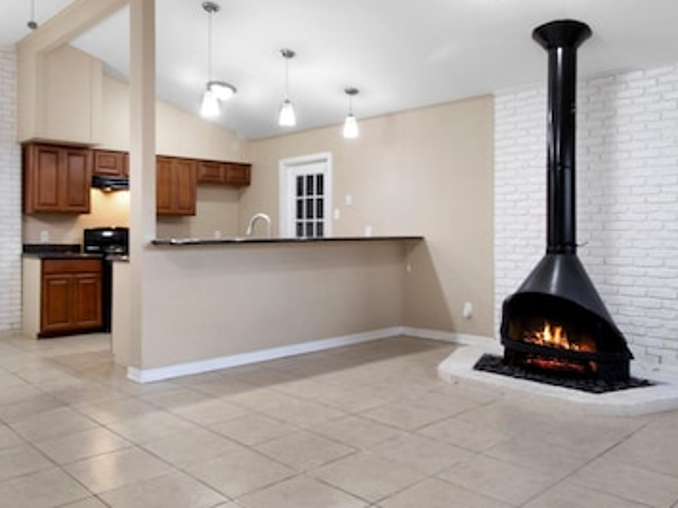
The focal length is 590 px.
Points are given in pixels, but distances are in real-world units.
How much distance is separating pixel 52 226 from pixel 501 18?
16.5 feet

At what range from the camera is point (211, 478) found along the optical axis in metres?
2.63

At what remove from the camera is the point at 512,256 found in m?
5.59

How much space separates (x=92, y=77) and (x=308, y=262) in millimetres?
3277

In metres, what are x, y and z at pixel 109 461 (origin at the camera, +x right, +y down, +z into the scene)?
(-1.10, 0.98, 2.76)

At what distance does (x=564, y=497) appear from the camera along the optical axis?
8.63 ft

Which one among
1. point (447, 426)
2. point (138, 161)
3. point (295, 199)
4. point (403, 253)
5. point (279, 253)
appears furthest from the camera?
point (295, 199)

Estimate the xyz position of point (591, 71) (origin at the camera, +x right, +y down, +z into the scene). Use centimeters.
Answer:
(204, -151, 502)

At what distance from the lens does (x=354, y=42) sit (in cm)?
506

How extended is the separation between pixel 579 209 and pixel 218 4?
3470mm

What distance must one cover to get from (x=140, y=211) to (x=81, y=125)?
2531mm

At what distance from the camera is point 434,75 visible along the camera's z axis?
5.47 meters

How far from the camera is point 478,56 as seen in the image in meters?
5.03

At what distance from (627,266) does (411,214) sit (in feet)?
6.77

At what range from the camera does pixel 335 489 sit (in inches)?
102

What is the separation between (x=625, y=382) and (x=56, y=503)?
3.56 meters

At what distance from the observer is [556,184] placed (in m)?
4.38

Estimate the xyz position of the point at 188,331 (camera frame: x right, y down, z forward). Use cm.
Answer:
(-116, 58, 440)

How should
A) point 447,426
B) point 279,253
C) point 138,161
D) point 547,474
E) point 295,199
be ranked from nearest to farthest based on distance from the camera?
point 547,474, point 447,426, point 138,161, point 279,253, point 295,199

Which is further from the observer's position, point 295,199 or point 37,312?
point 295,199

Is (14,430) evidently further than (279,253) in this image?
No

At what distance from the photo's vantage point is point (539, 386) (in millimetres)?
4109

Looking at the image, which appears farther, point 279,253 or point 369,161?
point 369,161
